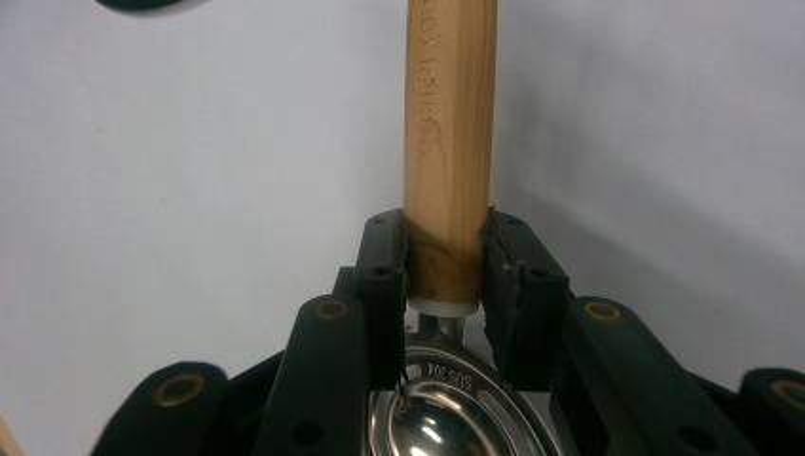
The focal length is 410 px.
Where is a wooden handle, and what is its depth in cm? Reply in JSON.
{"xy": [450, 23], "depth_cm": 8.7}
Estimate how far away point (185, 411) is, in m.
0.054
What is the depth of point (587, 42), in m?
0.141
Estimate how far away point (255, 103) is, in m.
0.175
